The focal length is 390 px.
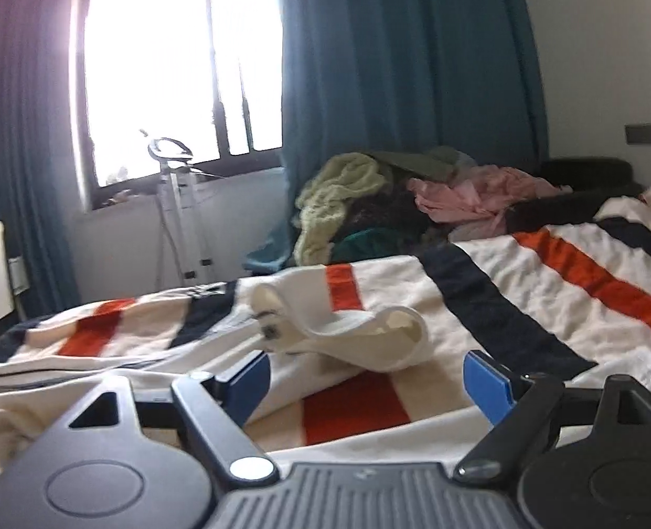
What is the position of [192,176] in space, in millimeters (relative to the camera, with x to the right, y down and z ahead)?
(-600, -390, 1652)

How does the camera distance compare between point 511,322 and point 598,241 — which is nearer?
point 511,322

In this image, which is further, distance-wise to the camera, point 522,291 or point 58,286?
point 58,286

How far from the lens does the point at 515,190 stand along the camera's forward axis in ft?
4.36

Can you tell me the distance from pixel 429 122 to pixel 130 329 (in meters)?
1.59

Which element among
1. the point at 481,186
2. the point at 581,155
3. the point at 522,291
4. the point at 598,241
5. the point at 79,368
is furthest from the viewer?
the point at 581,155

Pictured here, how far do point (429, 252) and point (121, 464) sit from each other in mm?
692

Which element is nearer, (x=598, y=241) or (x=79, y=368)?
(x=79, y=368)

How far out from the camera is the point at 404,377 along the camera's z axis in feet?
1.22

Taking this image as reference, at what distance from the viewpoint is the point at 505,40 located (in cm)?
167.4

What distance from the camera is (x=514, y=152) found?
1819 millimetres

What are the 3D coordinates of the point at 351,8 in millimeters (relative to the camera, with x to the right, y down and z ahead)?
(89, -1196, 1553)

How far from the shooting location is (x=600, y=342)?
1.144 ft

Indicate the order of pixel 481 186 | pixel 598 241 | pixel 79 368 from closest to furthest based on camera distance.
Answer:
pixel 79 368 < pixel 598 241 < pixel 481 186

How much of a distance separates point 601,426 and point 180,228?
1.72m

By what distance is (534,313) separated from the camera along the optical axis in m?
0.46

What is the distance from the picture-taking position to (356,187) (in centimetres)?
147.4

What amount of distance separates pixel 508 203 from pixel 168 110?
1.64 metres

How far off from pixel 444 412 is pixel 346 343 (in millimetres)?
119

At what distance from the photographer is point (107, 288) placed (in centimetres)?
174.3

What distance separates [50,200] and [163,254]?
2.201ft

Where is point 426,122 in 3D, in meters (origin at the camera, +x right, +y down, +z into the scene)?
(0.464, -0.673, 1.723)

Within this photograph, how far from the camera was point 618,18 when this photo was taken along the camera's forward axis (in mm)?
1054
